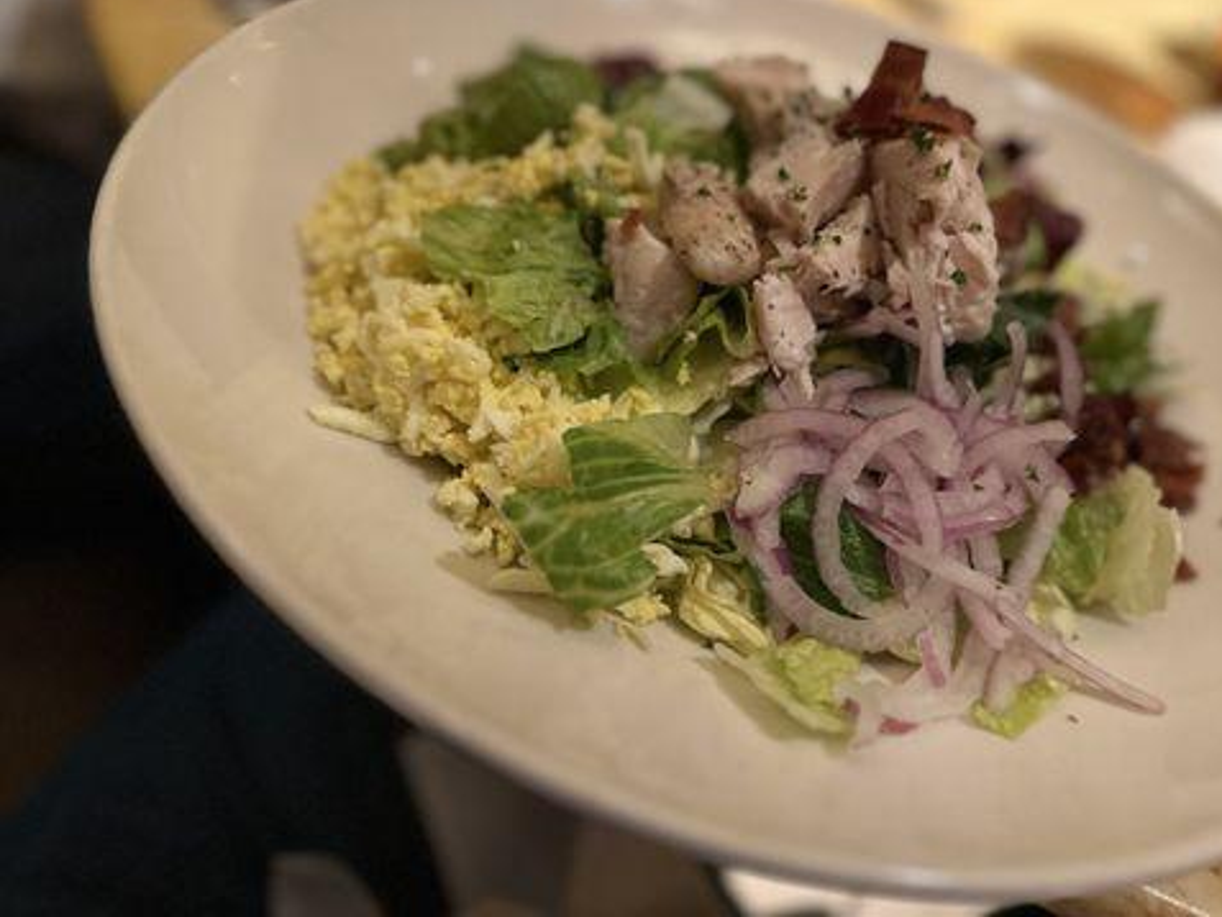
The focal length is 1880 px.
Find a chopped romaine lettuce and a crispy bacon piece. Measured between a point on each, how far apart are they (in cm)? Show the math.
Chopped romaine lettuce: pixel (503, 111), depth: about 45.5 cm
Crispy bacon piece: pixel (1133, 444), depth: about 44.2 cm
Offset in the image plane: about 16.9 cm
Depth offset = 45.5 - 44.2 = 1.3 cm
Total distance = sqrt(offset in the image plane^2 + depth offset^2) = sqrt(16.9^2 + 1.3^2) = 16.9 cm
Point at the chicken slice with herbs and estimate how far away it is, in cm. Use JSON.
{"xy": [938, 226], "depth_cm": 39.2}
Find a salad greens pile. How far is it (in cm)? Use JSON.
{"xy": [672, 454], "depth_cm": 38.3}
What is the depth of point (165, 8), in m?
0.566
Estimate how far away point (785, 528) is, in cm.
38.0
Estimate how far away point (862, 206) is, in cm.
40.6
